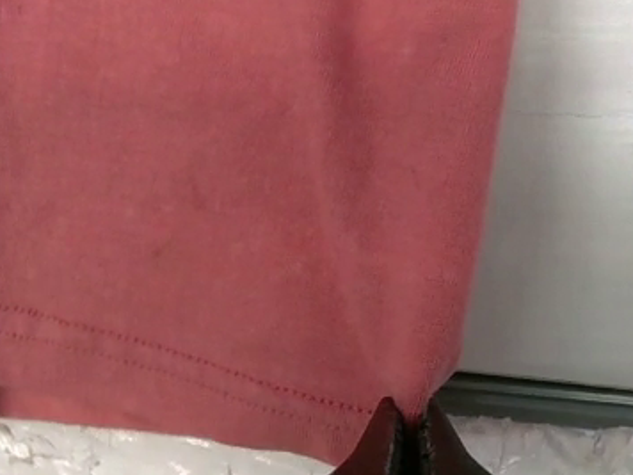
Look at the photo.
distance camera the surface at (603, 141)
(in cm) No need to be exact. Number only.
14
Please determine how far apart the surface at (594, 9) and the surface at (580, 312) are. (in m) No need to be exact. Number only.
0.07
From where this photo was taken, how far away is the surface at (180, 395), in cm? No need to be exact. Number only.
18
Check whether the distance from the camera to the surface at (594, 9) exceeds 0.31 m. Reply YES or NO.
NO
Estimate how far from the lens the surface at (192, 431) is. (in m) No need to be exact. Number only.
0.18
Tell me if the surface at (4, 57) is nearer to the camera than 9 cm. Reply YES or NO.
NO
